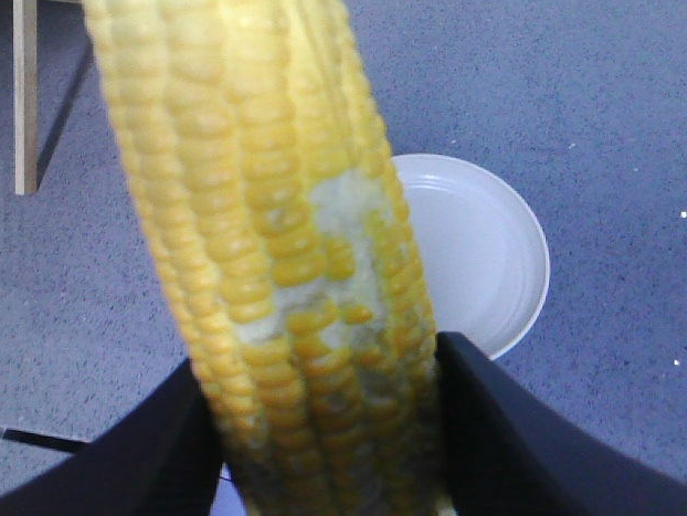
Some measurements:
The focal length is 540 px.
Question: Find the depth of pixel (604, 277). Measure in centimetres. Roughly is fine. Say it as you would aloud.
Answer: forty-six centimetres

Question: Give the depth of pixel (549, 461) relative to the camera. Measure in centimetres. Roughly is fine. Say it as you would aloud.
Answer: seven centimetres

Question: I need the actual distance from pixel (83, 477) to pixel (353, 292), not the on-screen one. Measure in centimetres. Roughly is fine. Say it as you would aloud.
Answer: five centimetres

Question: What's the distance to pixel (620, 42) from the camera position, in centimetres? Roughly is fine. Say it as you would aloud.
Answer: fifty-eight centimetres

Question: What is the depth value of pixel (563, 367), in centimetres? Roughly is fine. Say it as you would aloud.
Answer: forty-three centimetres

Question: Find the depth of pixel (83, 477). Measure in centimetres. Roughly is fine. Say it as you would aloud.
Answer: seven centimetres

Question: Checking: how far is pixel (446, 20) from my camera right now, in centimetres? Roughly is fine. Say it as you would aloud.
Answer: sixty-one centimetres

